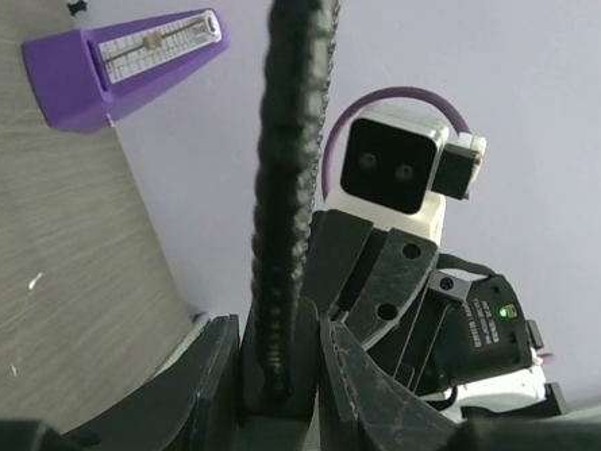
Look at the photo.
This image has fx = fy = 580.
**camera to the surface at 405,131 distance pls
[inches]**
10.4 inches

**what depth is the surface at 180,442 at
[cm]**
7.2 centimetres

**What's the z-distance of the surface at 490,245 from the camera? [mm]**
793 millimetres

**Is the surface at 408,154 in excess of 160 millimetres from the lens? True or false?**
true

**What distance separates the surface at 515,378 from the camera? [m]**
0.460 metres

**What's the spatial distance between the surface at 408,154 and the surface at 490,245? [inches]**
22.3 inches

